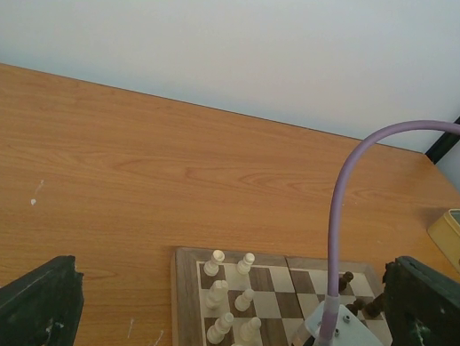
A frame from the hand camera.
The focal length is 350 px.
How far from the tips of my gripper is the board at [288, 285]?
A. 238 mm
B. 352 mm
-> B.
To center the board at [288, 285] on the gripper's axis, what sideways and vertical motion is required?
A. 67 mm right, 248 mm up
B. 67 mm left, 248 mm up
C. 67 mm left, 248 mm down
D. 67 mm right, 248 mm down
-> D.
